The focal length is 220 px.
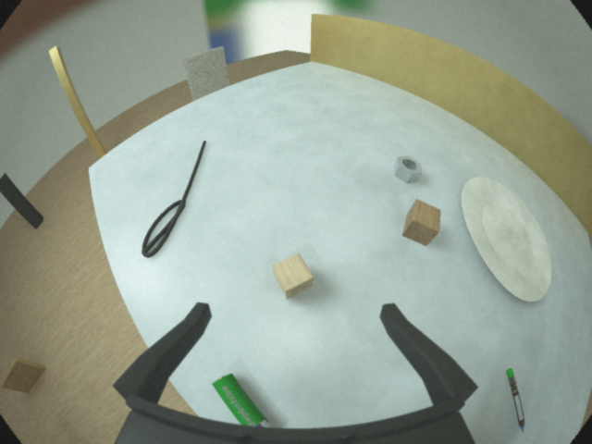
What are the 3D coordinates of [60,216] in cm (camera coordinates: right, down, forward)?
(-258.7, -5.6, 140.5)

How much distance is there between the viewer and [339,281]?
21.0cm

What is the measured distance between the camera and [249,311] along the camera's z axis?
19.2cm

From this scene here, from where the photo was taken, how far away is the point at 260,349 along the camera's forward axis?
0.17 m

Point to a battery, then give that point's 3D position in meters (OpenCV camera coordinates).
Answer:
[240,401], at (-0.044, 0.141, 0.128)

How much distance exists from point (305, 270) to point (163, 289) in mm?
156

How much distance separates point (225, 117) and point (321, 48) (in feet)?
1.71

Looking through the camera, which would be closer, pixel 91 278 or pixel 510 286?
pixel 510 286

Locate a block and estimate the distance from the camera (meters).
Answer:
(292, 276), 0.185 meters

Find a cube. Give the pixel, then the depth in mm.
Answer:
(422, 223), 209 mm

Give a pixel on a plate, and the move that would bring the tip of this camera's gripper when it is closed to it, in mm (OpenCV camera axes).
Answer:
(507, 238), offset (330, -32, 104)

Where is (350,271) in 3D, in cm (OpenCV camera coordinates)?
(5.5, 5.1, 21.6)

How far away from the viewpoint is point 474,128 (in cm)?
44.0

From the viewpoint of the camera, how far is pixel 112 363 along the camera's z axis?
776 millimetres

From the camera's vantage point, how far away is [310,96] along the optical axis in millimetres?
461

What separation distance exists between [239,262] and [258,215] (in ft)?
0.21

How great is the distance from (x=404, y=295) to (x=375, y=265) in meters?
0.05

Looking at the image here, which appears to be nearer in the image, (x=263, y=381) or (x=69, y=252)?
(x=263, y=381)

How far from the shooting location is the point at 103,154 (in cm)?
146.5

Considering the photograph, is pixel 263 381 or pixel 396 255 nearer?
pixel 263 381

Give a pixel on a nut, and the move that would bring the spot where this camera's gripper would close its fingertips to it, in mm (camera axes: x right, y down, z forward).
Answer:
[406,173], offset (158, -126, 156)

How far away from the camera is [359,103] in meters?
0.45
